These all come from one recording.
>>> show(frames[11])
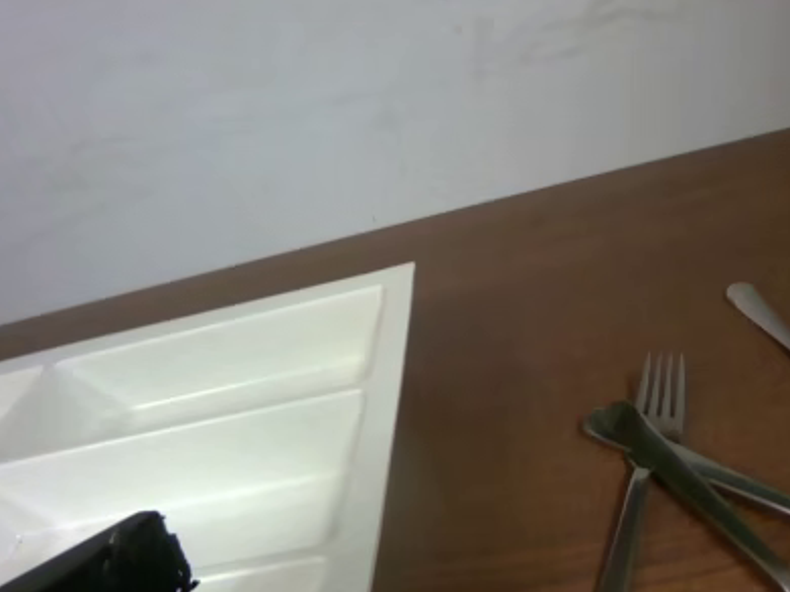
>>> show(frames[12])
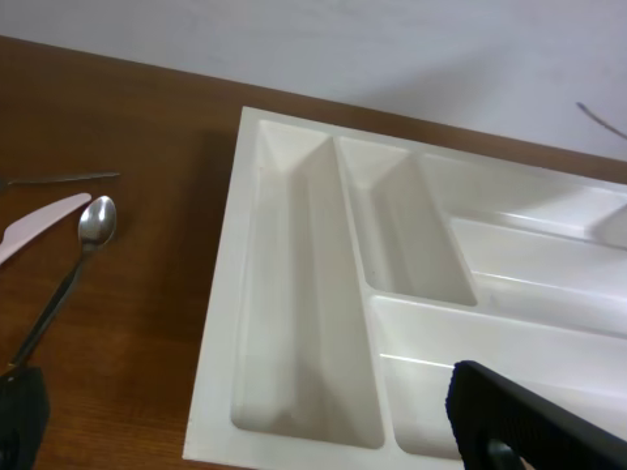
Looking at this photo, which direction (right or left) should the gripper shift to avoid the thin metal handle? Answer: right
